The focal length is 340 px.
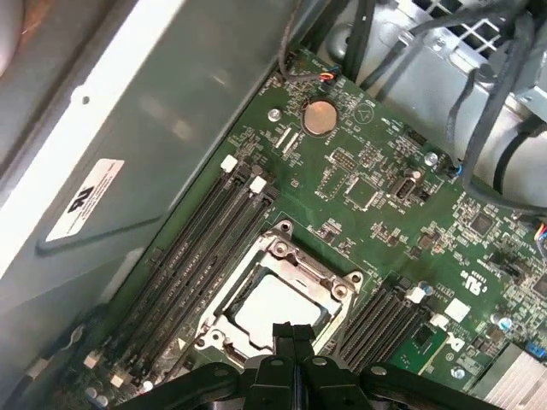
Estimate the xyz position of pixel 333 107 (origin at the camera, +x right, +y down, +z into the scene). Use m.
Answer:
(0.037, -0.063, 0.207)

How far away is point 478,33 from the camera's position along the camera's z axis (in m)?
0.200

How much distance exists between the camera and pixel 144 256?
220 millimetres

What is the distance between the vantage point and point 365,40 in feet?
0.704

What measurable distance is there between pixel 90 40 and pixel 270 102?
6.13 inches

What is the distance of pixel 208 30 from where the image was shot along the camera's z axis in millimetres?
106

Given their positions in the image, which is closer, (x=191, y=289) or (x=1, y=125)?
(x=1, y=125)

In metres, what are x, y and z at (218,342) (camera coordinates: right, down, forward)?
(-0.036, 0.087, 0.219)

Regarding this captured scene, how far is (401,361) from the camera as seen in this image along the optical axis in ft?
0.687

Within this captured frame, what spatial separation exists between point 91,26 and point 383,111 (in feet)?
0.599

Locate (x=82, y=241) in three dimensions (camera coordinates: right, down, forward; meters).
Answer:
(-0.070, 0.012, 0.124)

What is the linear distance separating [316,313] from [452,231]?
4.04 inches

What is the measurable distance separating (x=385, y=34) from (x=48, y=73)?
21.9 cm

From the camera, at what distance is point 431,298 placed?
21.1 cm

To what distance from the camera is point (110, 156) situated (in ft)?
0.335

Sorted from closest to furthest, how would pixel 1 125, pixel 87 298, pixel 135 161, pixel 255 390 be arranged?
pixel 1 125 < pixel 255 390 < pixel 135 161 < pixel 87 298

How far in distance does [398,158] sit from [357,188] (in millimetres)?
32

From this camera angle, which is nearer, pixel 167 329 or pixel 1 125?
pixel 1 125

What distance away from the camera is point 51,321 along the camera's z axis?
0.163 meters

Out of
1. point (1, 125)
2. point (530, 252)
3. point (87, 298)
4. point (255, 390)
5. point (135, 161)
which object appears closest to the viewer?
point (1, 125)

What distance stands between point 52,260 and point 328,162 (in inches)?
6.15

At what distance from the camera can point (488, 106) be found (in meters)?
0.148

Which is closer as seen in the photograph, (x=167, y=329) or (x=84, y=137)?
(x=84, y=137)
